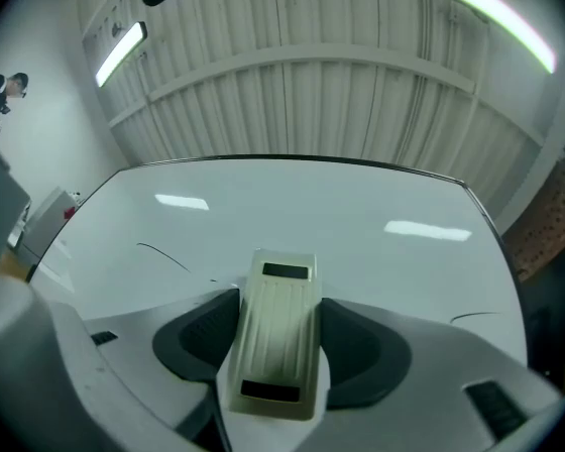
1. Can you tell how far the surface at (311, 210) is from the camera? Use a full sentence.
The photo places the surface at (311, 210) at a depth of 18.2 cm.
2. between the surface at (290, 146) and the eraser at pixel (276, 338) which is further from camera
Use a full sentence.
Given the surface at (290, 146) and the eraser at pixel (276, 338), the farther one from the lens is the surface at (290, 146).
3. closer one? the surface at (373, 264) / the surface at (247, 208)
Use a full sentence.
For the surface at (373, 264) versus the surface at (247, 208), closer to the camera is the surface at (373, 264).
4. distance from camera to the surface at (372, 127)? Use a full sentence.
Looking through the camera, the surface at (372, 127) is about 100.2 cm away.
